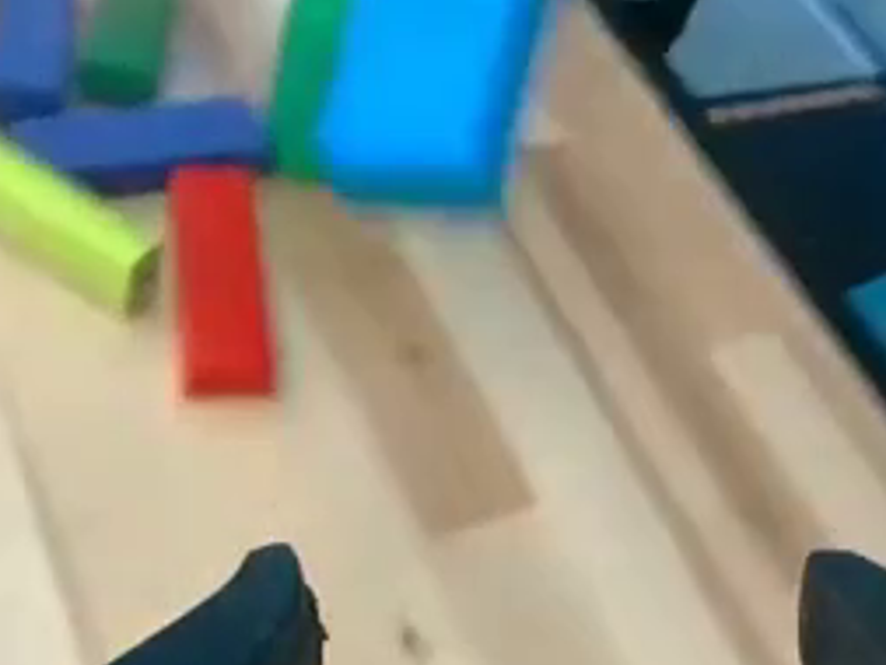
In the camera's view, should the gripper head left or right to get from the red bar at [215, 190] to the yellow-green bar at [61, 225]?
left
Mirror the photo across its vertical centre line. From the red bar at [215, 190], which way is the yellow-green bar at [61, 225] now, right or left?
right
